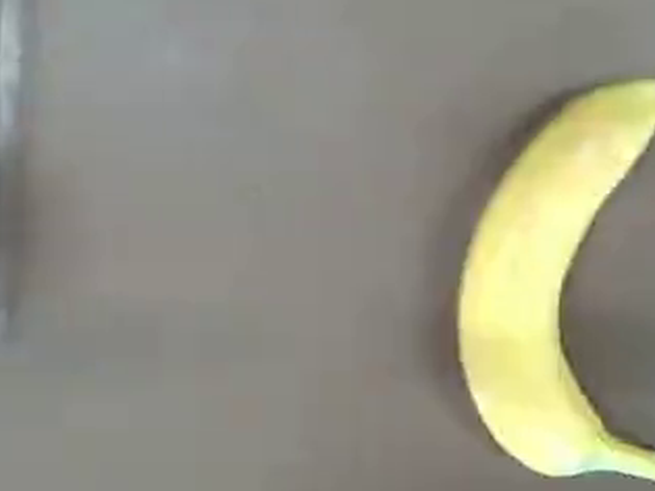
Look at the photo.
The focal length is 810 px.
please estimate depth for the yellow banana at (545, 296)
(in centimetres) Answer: approx. 30.7 cm
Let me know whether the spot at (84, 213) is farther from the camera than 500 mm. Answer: no
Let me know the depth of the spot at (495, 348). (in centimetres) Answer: approx. 31.2 cm
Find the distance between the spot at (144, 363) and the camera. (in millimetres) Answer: approx. 355 mm
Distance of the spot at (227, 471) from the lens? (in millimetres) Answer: approx. 359 mm
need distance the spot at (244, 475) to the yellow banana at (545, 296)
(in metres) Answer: approx. 0.154 m
